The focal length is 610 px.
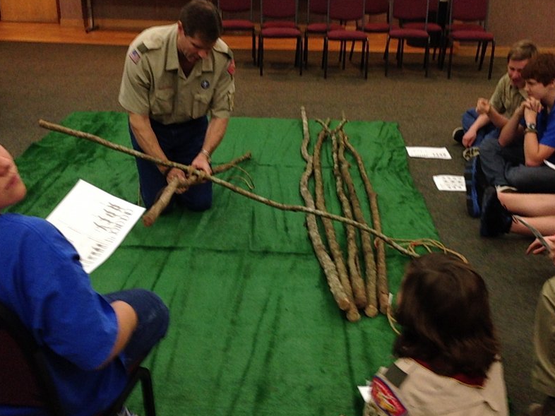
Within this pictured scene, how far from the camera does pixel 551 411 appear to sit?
205 cm

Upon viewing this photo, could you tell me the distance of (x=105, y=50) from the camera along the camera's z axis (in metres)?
7.62

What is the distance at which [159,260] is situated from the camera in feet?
9.92

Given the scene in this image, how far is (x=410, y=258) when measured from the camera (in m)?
2.98

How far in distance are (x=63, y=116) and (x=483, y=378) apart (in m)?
4.58

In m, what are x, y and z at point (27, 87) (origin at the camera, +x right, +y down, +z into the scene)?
(-2.43, -1.17, 5.96)

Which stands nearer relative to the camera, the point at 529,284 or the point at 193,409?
the point at 193,409

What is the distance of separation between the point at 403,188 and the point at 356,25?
14.1 feet

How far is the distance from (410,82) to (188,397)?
17.0 feet

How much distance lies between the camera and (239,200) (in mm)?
3694

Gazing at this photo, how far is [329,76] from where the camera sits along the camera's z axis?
265 inches

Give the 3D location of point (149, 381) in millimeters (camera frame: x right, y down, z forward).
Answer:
(-359, 487, 1723)

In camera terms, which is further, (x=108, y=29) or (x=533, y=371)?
(x=108, y=29)

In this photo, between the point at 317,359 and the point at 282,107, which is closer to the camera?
the point at 317,359

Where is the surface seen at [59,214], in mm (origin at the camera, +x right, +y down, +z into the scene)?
(-668, 19, 1884)

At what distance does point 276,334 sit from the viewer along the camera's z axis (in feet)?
8.26

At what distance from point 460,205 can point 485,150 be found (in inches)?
14.8

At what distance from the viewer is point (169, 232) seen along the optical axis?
329 centimetres

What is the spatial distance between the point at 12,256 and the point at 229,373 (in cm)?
129

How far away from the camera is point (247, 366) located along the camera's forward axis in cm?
234

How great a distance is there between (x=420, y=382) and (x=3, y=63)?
6752 mm

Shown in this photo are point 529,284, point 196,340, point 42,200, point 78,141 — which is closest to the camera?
point 196,340

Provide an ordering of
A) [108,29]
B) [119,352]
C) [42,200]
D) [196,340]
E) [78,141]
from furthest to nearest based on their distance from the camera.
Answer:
[108,29] > [78,141] > [42,200] > [196,340] > [119,352]
